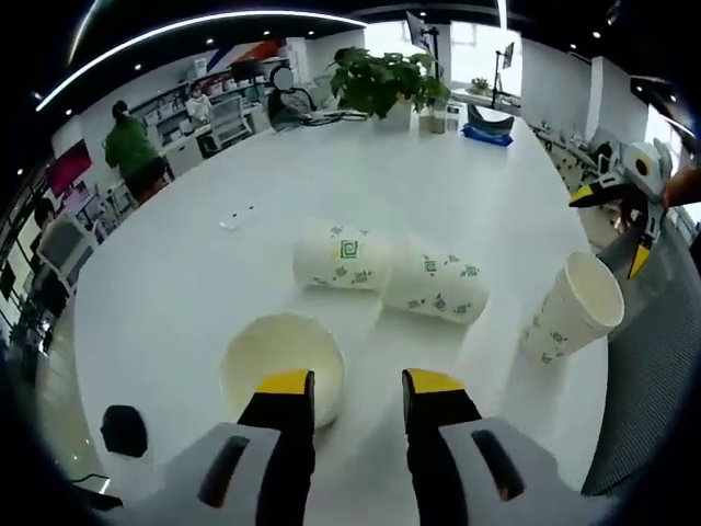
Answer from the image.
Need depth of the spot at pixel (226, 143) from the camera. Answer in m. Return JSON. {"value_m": 2.157}
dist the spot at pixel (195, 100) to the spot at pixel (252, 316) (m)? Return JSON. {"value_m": 4.157}
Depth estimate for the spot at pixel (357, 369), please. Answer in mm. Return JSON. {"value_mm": 184}
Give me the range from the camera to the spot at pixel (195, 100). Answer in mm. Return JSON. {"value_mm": 2326}
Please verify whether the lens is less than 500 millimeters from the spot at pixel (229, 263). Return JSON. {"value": true}
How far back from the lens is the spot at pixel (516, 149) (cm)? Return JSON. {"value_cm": 56.8}
